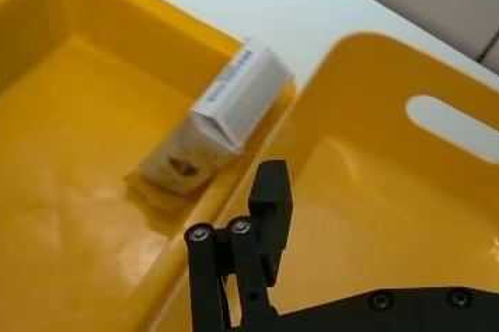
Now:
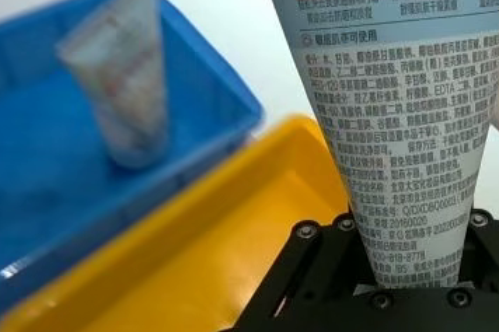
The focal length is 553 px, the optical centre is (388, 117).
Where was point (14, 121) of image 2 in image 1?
out of view
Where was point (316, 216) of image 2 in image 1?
[114, 74]
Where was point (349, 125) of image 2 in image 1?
moved
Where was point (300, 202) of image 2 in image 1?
[92, 63]
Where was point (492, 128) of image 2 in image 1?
out of view
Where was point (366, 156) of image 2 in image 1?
moved
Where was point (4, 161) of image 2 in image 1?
out of view
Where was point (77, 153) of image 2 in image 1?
out of view
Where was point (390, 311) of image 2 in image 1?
on the gripper
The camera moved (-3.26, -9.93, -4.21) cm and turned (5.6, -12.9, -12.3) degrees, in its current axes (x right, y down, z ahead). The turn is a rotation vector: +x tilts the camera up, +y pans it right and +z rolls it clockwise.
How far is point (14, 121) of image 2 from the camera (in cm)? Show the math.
In image 1: out of view, so can't triangulate
Depth ≈ 42.7 cm
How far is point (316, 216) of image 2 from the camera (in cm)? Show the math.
In image 1: (114, 74)
Lens distortion: small
Corrected for the turn = (114, 74) rotated by (-5.6, 12.9, 12.3) degrees = (264, 89)
Shift in y = 89 - 216 = -127 px
Pixels from centre = 89 - 117 = -28 px
Depth = (focal length × move down - pixels from centre × move ahead) / shift = (553 × (-9.93) - (-28) × (-4.21)) / (-127) = (-5491.29 - 117.88) / (-127) = -5609.17 / (-127) = 44.2 cm
